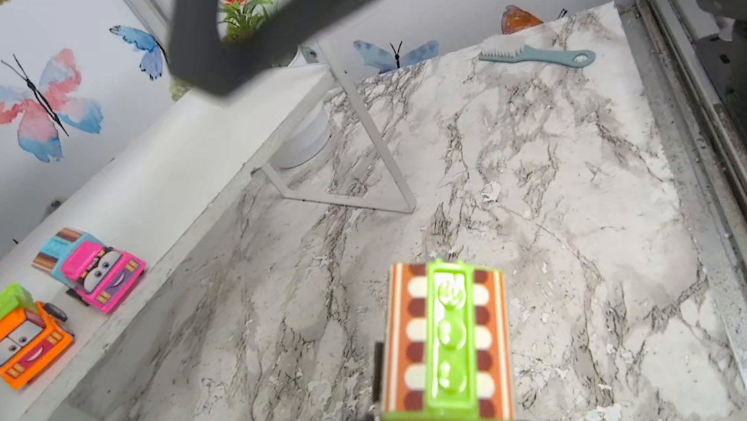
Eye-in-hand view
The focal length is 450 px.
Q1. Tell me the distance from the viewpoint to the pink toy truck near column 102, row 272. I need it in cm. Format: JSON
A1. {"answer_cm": 23.7}

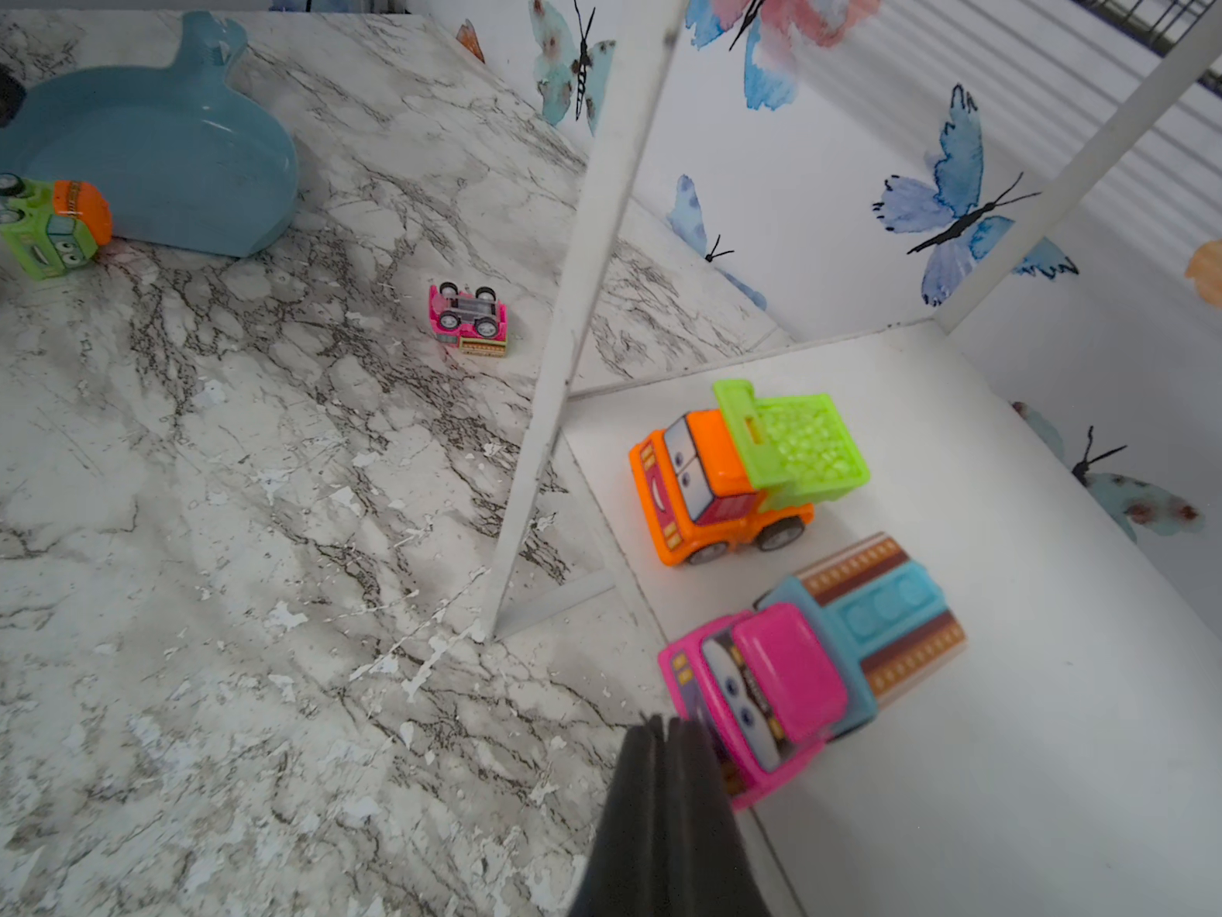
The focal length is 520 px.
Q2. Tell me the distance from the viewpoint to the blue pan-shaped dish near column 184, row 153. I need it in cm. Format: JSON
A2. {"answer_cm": 34.2}

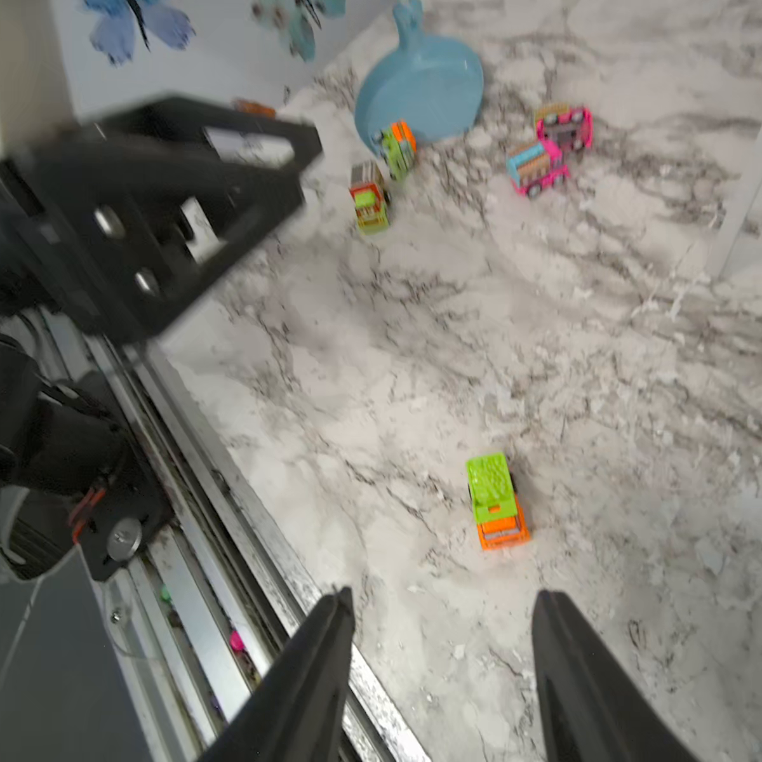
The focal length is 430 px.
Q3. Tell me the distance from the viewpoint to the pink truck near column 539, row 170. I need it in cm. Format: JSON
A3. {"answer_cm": 35.4}

